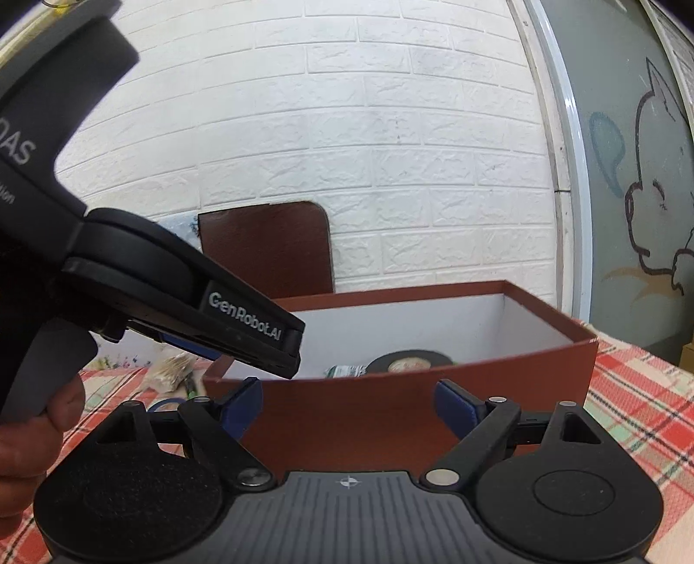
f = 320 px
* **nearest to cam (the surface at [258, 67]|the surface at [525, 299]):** the surface at [525, 299]
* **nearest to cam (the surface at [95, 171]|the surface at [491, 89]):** the surface at [95, 171]
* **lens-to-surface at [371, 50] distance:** 45 centimeters
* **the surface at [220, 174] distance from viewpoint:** 47 centimeters
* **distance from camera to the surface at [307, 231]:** 49 centimeters
